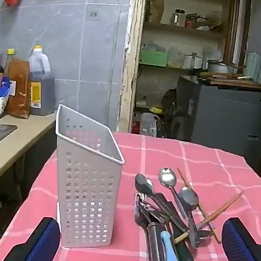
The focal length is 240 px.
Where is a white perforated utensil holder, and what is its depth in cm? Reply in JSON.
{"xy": [88, 189], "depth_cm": 26.1}
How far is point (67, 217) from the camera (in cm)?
27.2
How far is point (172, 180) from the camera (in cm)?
47.3
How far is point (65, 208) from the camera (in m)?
0.266
